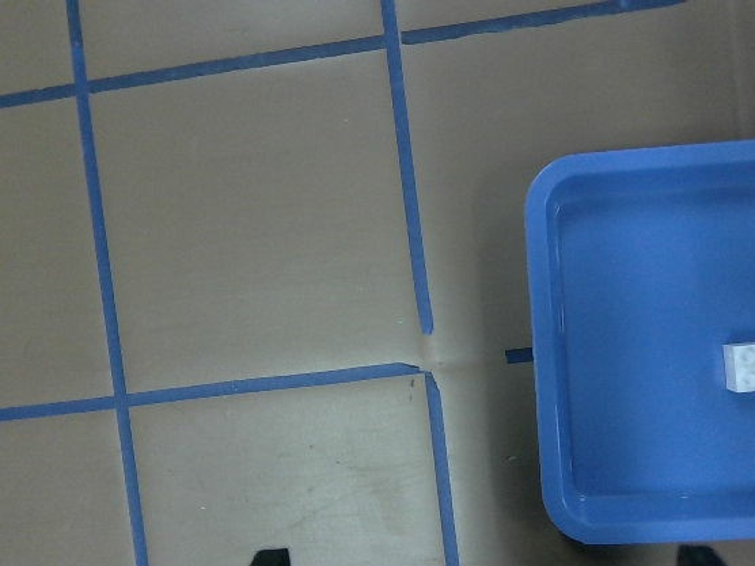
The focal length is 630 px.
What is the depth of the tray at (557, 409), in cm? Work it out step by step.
Real size ~ 26.5 cm
Edges: (695, 146), (715, 540)
Size in the image = sqrt((715 - 695)**2 + (540 - 146)**2) = 395 px
Distance from the camera = focal length * real size / size in the image = 630 * 26.5 / 395 = 42.3 cm
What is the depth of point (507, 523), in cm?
46.7
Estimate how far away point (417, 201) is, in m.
0.465
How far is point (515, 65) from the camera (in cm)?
45.6
